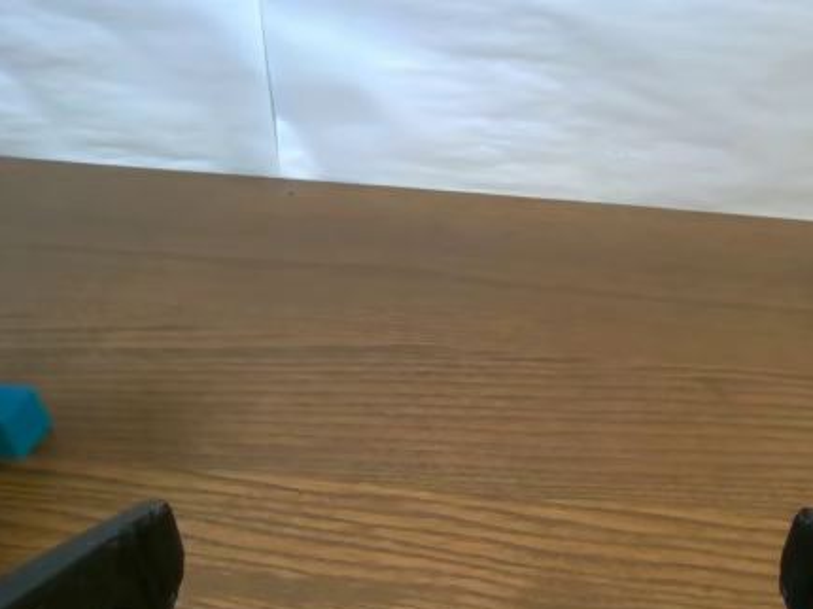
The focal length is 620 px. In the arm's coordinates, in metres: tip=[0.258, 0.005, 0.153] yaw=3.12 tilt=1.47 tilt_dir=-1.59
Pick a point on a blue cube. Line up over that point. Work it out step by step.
Blue cube: pixel (2, 422)
Going straight down, the gripper lands: below the image
Offset right in the image ≈ -0.233 m
Offset up in the image ≈ 0.161 m
Image right, in the arm's axes = (cos(yaw), sin(yaw)) = (cos(3.12), sin(3.12)) = (-1.000, 0.022)
Image up, in the arm's axes = (-sin(yaw), cos(yaw)) = (-0.022, -1.000)
Move = offset right × image right + offset up × image up = -0.233 × (-1.000, 0.022) + 0.161 × (-0.022, -1.000) = (0.229, -0.166) m
New position = tip + move = (0.258, 0.005) + (0.229, -0.166) = (0.487, -0.161) m
Distance to move = √(0.229² + (-0.166)²) = 0.283 m
Lined up before the move (within 0.02 m)? 0.283 ≥ 0.02, so no
